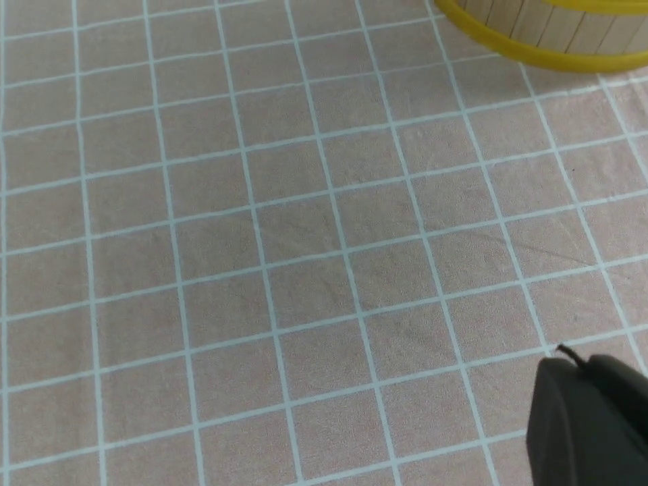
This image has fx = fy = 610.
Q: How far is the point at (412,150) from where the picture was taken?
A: about 15.0 inches
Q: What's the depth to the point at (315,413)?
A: about 12.4 inches
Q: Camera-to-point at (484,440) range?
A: about 12.2 inches
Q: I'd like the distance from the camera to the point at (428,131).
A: about 15.2 inches
